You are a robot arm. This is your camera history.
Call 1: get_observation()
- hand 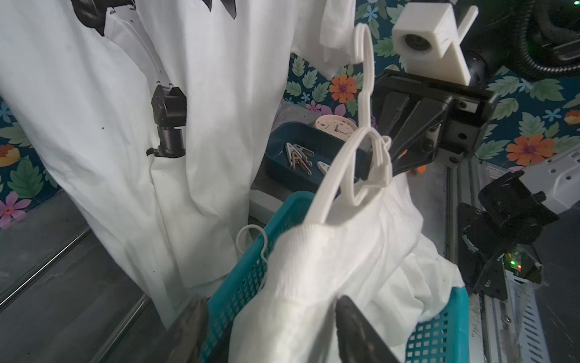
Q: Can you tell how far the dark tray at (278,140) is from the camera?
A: About 60.9 centimetres.
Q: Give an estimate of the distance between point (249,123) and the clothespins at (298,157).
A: About 25.0 centimetres.
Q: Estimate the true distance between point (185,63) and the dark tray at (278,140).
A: About 34.5 centimetres.
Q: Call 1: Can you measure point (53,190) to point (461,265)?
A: About 79.9 centimetres.
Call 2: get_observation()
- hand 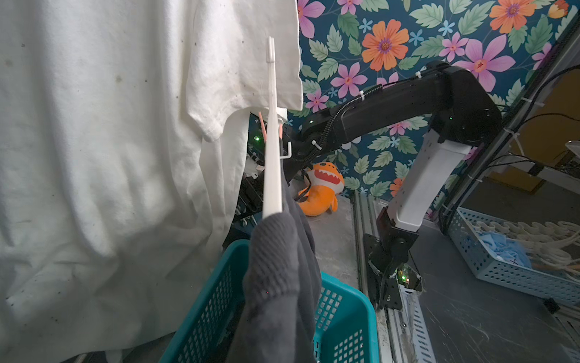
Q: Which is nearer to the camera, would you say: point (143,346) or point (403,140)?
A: Point (143,346).
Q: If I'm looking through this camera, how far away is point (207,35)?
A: About 24.4 centimetres.
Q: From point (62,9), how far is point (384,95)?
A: About 40.4 centimetres.
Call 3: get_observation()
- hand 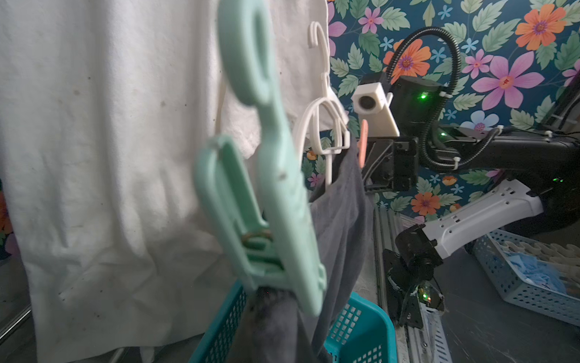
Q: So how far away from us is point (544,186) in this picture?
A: About 44.8 centimetres.
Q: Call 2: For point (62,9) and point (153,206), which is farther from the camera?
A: Point (153,206).
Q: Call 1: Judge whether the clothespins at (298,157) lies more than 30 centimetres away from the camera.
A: Yes.
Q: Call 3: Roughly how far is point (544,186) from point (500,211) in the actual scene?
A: About 7.3 centimetres.
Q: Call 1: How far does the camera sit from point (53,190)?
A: About 45.6 centimetres.
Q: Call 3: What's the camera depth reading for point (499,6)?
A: About 60.5 centimetres.
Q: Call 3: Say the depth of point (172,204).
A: About 35.3 centimetres.
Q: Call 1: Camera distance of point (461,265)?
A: About 47.9 centimetres.
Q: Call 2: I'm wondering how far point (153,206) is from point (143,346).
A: About 20.7 centimetres.
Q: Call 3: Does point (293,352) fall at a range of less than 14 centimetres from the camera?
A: Yes.
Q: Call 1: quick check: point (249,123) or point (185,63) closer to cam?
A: Point (185,63).
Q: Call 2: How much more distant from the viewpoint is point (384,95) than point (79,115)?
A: About 14.9 centimetres.
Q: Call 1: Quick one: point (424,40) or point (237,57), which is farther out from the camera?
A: Point (237,57).
